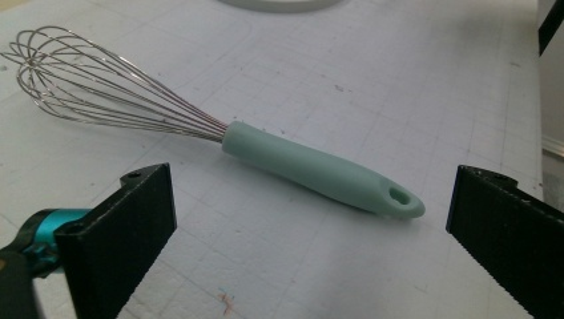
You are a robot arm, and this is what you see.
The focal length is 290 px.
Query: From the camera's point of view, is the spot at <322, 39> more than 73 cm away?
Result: no
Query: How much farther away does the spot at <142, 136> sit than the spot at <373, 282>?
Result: From the camera, the spot at <142, 136> is more distant than the spot at <373, 282> by 5.1 cm.
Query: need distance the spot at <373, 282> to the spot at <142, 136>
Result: The actual distance between the spot at <373, 282> and the spot at <142, 136> is close to 17.7 cm.
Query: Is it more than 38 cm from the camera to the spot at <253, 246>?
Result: no
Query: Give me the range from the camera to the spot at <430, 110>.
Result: The spot at <430, 110> lies at roughly 24.3 cm from the camera.
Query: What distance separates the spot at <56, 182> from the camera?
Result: The camera sees the spot at <56, 182> at a depth of 17.8 cm.
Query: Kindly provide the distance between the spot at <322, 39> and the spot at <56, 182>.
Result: The 3D distance between the spot at <322, 39> and the spot at <56, 182> comes to 26.0 cm.
